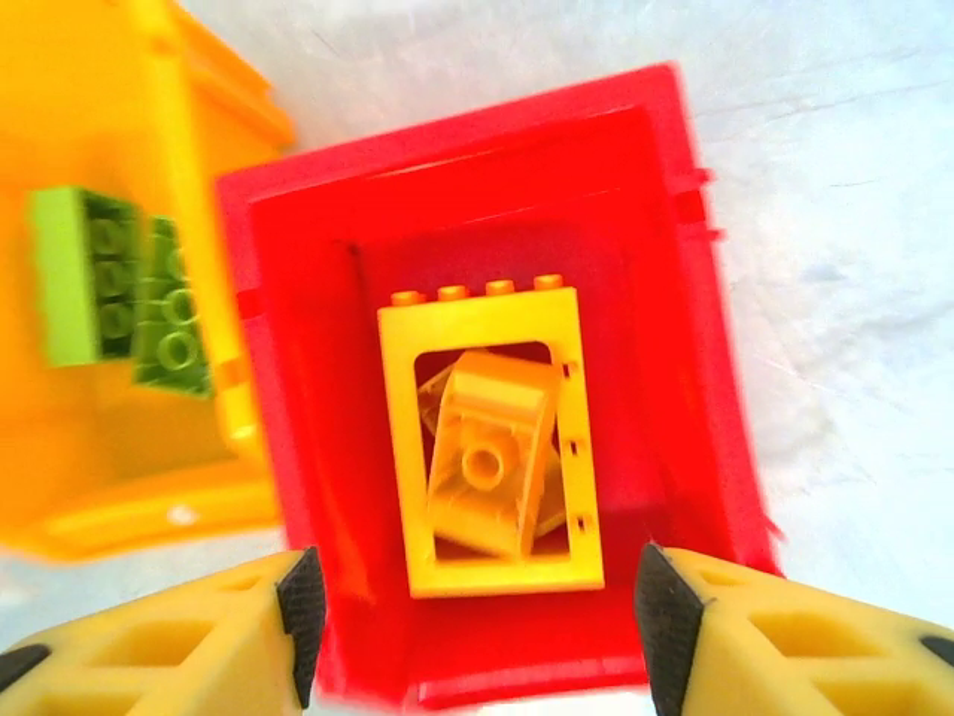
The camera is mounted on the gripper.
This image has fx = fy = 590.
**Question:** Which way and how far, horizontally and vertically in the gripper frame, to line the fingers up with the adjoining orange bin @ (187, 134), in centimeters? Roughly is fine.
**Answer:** left by 8 centimeters, up by 6 centimeters

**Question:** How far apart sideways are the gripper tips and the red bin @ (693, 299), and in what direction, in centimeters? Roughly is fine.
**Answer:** right by 5 centimeters

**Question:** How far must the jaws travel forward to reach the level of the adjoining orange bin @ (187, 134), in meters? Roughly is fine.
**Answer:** 0.09 meters

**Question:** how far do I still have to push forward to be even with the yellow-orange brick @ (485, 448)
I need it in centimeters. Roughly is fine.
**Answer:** 8 centimeters

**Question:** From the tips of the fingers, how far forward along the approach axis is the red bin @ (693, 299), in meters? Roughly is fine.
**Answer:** 0.06 meters

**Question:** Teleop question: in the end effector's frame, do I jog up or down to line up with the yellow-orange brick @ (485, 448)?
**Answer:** down

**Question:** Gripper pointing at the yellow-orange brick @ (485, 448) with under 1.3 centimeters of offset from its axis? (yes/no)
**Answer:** no

